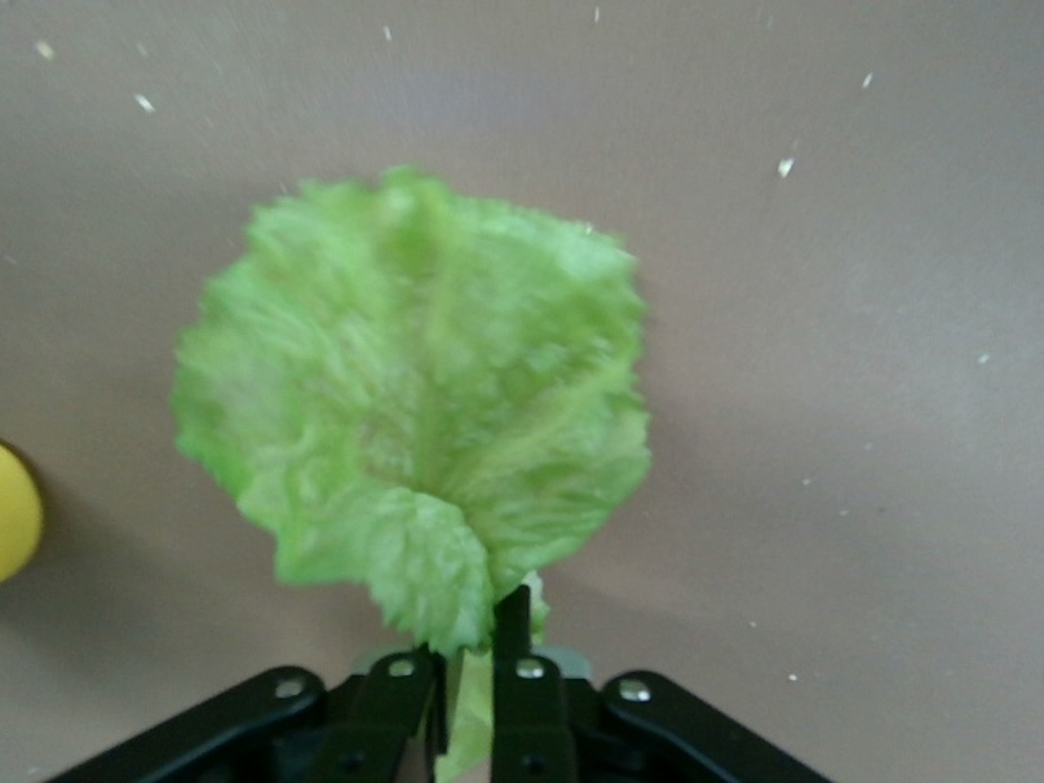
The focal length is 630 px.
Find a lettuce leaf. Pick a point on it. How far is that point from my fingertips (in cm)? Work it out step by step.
Where the fingertips would meet: at (484, 624), depth ≈ 16.4 cm
Lettuce leaf: at (403, 382), depth ≈ 14.2 cm
Ahead = object depth − fingertip depth = 14.2 − 16.4 = -2.2 cm
Right of the fingertips ≈ -1.7 cm
Down from the fingertips ≈ -6.2 cm
Total distance = √(ahead² + right² + down²) = √((-2.2)² + (-1.7)² + (-6.2)²) = 6.8 cm
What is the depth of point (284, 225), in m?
0.14
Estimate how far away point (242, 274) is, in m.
0.14
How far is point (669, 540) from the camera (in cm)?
18.0
